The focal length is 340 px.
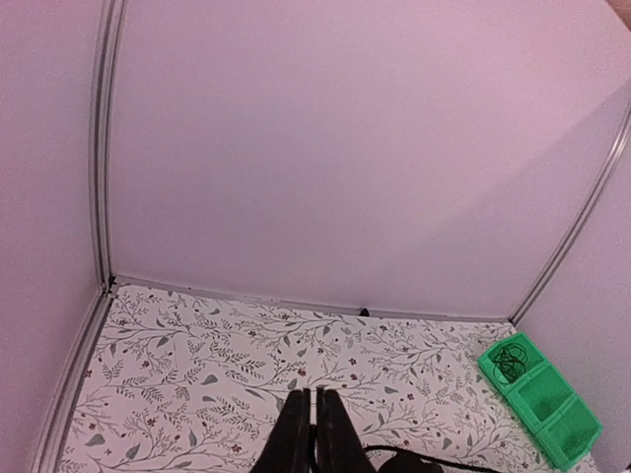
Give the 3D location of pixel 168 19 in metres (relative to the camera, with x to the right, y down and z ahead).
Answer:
(-0.227, -0.336, 0.424)

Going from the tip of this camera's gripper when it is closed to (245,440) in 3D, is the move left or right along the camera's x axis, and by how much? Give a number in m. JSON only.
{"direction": "left", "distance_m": 0.104}

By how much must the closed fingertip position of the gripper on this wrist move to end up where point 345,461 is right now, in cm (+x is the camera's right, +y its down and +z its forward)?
(0.6, -0.5, -3.7)

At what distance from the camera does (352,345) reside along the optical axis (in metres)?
0.696

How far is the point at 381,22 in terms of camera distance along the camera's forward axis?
47.1 centimetres

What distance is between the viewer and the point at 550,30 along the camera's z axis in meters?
0.481

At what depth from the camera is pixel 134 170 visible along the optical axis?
55.5 centimetres

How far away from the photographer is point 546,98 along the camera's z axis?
56.8cm

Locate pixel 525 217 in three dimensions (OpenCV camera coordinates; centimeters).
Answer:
(54.8, -3.8, 74.4)

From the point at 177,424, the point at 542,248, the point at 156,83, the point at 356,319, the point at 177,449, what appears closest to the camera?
the point at 177,449

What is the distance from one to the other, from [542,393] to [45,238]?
3.631ft

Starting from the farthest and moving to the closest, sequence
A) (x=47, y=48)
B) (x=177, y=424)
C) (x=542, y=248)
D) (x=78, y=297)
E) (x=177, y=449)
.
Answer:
(x=542, y=248), (x=78, y=297), (x=177, y=424), (x=177, y=449), (x=47, y=48)

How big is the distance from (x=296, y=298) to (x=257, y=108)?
438 millimetres

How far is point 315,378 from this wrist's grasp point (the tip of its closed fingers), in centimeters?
55.0

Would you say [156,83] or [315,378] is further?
[315,378]

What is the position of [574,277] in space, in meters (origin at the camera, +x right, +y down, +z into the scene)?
(0.770, 0.133, 0.775)

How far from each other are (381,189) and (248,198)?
0.256m

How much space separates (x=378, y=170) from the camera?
2.051 feet

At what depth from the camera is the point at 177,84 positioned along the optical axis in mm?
487

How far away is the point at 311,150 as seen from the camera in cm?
58.5

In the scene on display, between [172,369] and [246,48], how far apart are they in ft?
1.806

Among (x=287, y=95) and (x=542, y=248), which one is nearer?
(x=287, y=95)

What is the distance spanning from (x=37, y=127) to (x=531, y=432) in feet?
3.403

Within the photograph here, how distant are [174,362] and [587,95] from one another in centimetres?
106.0

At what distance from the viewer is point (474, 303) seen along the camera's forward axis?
35.13 inches

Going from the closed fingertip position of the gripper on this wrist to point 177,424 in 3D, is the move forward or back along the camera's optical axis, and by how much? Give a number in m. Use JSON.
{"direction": "forward", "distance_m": 0.343}

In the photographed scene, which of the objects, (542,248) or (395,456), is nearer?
(395,456)
